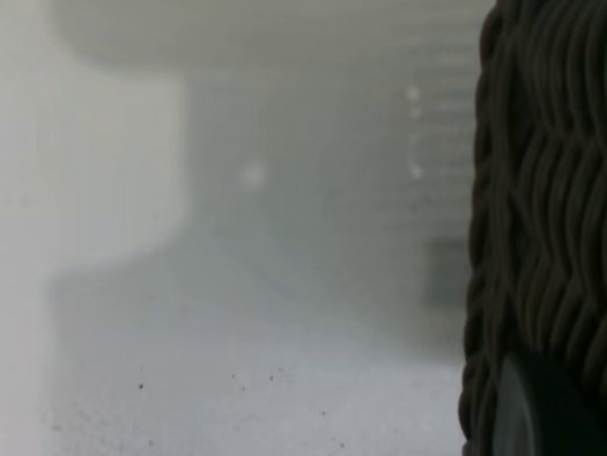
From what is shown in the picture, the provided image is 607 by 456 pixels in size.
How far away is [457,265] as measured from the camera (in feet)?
0.674

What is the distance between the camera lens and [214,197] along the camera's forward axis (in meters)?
0.192

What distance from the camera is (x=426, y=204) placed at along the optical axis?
0.660 feet

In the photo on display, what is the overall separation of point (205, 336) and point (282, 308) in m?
0.023

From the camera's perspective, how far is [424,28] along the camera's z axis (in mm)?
193

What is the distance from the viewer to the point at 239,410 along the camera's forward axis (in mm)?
204

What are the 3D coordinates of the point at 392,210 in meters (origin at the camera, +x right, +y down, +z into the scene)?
(0.025, -0.005, 0.200)

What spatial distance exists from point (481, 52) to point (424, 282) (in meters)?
0.065

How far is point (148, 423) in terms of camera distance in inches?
7.89

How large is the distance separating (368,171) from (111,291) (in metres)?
0.077

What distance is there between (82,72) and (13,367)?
8.1cm

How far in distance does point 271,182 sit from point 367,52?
4.3 cm

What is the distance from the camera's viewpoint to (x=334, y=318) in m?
0.203

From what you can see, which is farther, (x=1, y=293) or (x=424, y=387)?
(x=424, y=387)

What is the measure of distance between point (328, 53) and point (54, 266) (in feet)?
0.302

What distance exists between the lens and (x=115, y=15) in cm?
18.1

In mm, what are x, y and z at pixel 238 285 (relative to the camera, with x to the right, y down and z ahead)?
(-18, 16, 197)

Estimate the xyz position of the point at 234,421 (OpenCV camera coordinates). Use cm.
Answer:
(-2.0, 5.6, 20.4)

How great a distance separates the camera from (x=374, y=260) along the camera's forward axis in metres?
0.202
